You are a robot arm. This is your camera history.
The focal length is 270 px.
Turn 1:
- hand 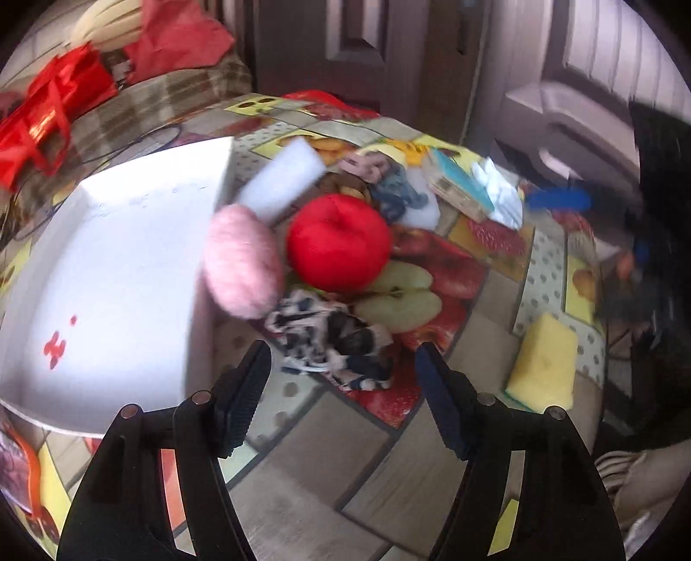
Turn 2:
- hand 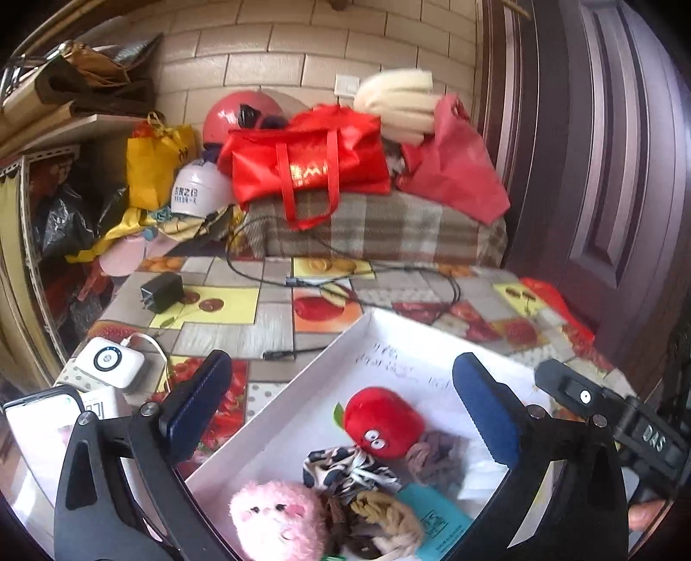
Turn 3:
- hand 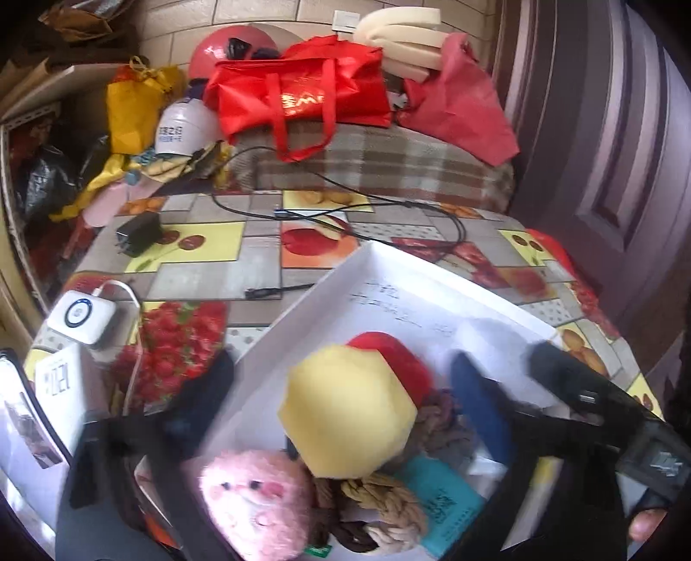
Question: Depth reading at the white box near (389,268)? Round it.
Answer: 29 centimeters, roughly.

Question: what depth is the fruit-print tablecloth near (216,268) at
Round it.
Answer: Roughly 29 centimeters.

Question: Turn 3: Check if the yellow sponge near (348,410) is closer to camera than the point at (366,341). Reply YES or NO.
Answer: YES

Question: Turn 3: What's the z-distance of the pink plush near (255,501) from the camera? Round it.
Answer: Maybe 9 centimeters.

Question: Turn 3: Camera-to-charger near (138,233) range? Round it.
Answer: About 27 centimeters.

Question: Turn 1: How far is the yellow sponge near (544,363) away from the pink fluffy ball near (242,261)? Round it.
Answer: About 19 centimeters, straight-line.

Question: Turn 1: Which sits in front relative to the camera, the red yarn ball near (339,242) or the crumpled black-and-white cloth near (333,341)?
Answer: The crumpled black-and-white cloth.

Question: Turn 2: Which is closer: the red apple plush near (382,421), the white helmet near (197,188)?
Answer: The red apple plush, by the look of it.

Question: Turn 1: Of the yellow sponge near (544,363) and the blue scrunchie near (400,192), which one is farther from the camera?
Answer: Looks like the blue scrunchie.

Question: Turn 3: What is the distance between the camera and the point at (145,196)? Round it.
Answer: 47 centimeters from the camera.

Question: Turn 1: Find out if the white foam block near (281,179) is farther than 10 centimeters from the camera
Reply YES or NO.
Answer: YES

